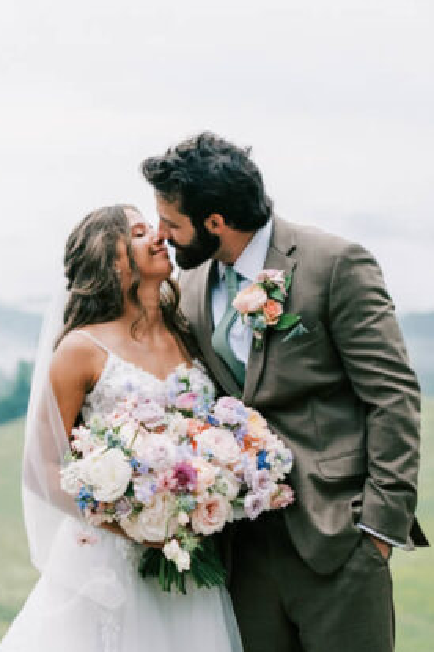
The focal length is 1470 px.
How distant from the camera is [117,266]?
3.81 meters

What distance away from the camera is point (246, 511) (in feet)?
11.8

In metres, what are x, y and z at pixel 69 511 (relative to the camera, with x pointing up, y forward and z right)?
(-0.49, 3.82, -0.38)

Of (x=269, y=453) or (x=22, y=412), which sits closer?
(x=269, y=453)

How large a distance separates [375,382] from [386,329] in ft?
0.45

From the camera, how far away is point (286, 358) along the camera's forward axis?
12.3 ft

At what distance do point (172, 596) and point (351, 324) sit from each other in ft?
2.76

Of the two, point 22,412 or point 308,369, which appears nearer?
point 308,369

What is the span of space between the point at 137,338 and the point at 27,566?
34.6 feet

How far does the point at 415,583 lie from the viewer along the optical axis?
12384 millimetres

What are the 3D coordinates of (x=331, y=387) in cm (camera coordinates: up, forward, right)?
(-16, 379, 29)

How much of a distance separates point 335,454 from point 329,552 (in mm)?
249

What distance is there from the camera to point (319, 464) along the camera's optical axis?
3.74 metres

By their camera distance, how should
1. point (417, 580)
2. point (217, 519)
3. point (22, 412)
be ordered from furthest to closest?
point (22, 412) → point (417, 580) → point (217, 519)

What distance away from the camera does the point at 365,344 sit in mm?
3701

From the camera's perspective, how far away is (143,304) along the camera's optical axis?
392cm

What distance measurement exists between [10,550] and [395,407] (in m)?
11.4

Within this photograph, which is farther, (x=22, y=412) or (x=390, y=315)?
(x=22, y=412)

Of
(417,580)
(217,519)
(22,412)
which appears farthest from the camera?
(22,412)

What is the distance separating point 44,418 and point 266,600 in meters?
0.75

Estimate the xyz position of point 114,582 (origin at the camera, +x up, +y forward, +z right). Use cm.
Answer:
(-66, 377, -26)

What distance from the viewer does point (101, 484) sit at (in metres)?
3.53

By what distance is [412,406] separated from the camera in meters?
3.69
